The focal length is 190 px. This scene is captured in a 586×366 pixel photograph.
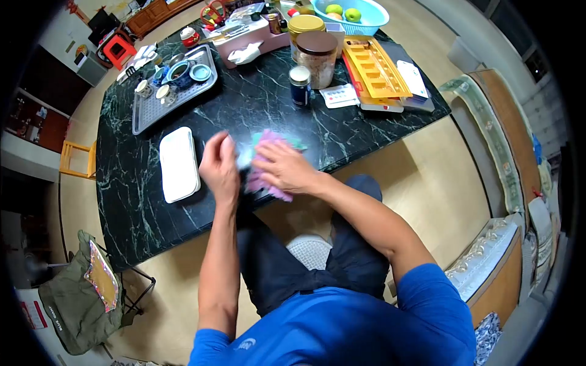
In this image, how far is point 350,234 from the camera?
48.7 cm

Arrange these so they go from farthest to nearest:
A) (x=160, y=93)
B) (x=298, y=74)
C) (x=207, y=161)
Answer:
(x=160, y=93)
(x=298, y=74)
(x=207, y=161)

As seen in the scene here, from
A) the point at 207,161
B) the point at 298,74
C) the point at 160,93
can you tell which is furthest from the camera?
the point at 160,93

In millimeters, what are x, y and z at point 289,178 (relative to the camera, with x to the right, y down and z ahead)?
(6, -22, 388)

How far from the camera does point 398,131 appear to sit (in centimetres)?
43.6

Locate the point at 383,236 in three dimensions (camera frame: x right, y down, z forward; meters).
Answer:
(0.183, 0.089, 0.314)

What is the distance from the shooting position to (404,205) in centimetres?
93.5

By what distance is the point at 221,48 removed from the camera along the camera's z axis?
1.453 feet

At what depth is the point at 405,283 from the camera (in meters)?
0.221

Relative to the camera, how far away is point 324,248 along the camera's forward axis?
1.986 feet

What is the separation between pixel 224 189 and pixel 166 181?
0.220 metres

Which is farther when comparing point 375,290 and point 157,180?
point 157,180

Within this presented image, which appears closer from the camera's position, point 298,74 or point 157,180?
point 298,74

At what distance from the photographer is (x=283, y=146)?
0.437 metres

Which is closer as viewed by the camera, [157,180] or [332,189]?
[332,189]

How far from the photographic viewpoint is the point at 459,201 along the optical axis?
943 millimetres

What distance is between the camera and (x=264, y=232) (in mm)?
587

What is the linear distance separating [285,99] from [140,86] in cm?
54.7

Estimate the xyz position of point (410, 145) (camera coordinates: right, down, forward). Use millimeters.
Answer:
(749, -261, 933)

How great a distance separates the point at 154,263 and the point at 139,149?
819mm

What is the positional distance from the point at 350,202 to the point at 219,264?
27.9 cm

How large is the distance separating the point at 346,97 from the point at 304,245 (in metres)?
0.479

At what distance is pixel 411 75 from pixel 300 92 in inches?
14.24
